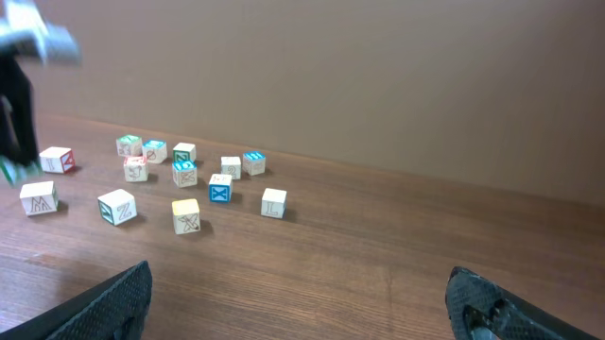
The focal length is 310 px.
Query: Direction to move the pale cube at [116, 202] so it's aligned with the gripper (right/left, image frame)?
Options: left | right
Result: right
Query: would sliding the blue-faced cube at [221, 180] to the right take it further from the gripper?
Options: No | Yes
Result: No
Query: Would a 5 inches advance along the gripper axis leave the fingertips short of the level of the blue-faced cube at [221, 180]?
Options: Yes | No
Result: Yes
Query: Will the fingertips go beyond the pale cube at [116, 202] if the gripper is pushed forward 20 inches?
Options: No | Yes
Result: Yes
